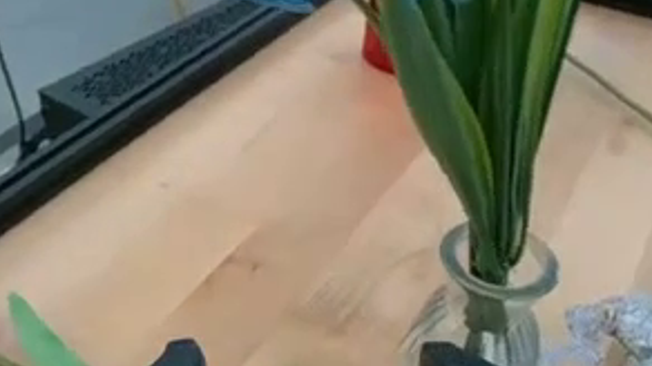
<question>Is the surface at column 344, row 123 located more distant from the camera compared to the surface at column 213, row 253? Answer yes or no.</question>
<answer>Yes</answer>
<question>Which one is deeper in the image, the surface at column 101, row 293 or the surface at column 481, row 210?</question>
<answer>surface at column 101, row 293</answer>
<question>What is the direct line distance between the surface at column 16, row 228 and the surface at column 481, row 210? Report lengths in centimetres. Leave out the unit.</question>
<answer>27.1</answer>
<question>Would the surface at column 16, row 228 be more than 30 cm from the camera in this shot? Answer yes or no.</question>
<answer>Yes</answer>
<question>How far do you reckon the surface at column 52, row 197 is from the surface at column 344, row 123? Report lengths in centimetres. Leave out the unit.</question>
<answer>18.8</answer>
